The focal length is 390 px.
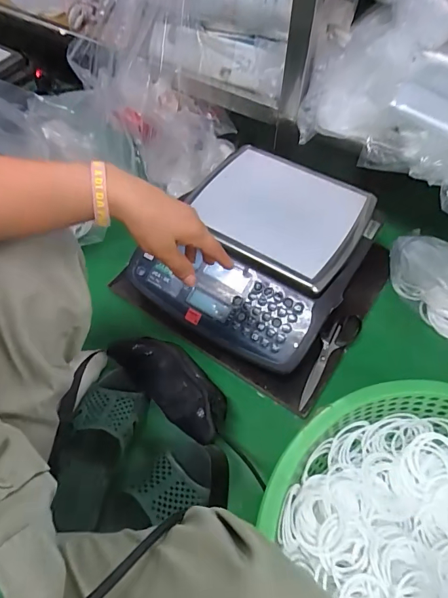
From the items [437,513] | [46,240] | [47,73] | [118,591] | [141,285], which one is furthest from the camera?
[47,73]

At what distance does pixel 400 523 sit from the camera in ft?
1.686

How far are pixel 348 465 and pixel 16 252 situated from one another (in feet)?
1.650

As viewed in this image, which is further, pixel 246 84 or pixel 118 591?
pixel 246 84

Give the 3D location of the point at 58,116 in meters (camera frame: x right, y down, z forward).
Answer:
(-0.347, -0.382, 0.815)

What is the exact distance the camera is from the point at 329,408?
48.9 centimetres

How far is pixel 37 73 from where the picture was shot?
3.568 ft

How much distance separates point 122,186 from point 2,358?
0.647 feet

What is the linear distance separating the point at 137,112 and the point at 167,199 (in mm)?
523

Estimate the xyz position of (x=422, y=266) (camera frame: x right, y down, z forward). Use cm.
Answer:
(25.3, -4.1, 49.5)

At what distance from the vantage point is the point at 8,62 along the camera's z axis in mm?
1014

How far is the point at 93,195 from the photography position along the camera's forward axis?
1.053 feet

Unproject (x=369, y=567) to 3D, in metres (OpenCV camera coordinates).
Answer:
(0.183, 0.338, 0.490)

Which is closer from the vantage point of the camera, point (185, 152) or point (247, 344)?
point (247, 344)

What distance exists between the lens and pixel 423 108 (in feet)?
2.142

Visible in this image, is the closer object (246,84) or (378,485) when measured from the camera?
(378,485)

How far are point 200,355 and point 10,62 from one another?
36.99 inches

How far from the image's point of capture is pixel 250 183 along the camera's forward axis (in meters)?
0.762

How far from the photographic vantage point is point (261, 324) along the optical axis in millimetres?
613

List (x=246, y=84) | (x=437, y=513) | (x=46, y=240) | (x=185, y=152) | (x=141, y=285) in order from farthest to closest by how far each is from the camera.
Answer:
(x=185, y=152), (x=246, y=84), (x=141, y=285), (x=437, y=513), (x=46, y=240)

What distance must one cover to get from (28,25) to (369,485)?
1298mm

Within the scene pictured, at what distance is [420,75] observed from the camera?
62.6 centimetres

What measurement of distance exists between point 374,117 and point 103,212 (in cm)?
55.6
